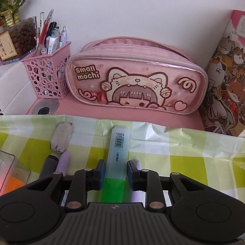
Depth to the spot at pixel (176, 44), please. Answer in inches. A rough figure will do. The depth is 9 inches.
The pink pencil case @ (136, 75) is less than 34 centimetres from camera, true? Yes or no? yes
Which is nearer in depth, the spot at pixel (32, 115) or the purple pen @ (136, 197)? The purple pen @ (136, 197), by the look of it.
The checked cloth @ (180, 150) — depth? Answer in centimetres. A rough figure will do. 19 centimetres from the camera.
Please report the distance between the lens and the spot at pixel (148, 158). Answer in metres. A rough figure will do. 0.18 metres.
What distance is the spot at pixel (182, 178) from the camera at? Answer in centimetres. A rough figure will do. That's 8 centimetres.
